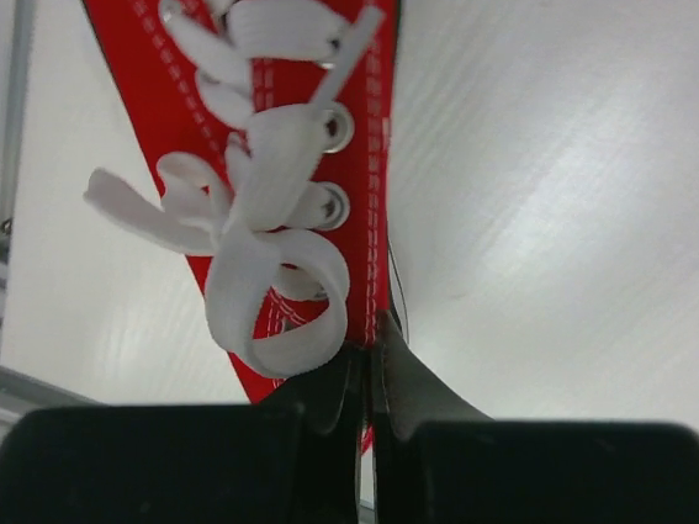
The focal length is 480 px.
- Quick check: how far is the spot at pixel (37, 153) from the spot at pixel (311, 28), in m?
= 0.136
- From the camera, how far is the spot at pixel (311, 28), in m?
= 0.102
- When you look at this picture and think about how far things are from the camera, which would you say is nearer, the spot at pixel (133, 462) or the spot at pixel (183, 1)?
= spot at pixel (133, 462)
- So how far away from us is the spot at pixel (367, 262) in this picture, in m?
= 0.113
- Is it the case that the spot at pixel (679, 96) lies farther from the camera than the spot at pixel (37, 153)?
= No.
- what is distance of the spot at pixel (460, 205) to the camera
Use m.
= 0.176
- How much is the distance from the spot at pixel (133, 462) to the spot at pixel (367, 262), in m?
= 0.084
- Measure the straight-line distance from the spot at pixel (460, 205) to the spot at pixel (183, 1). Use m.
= 0.109
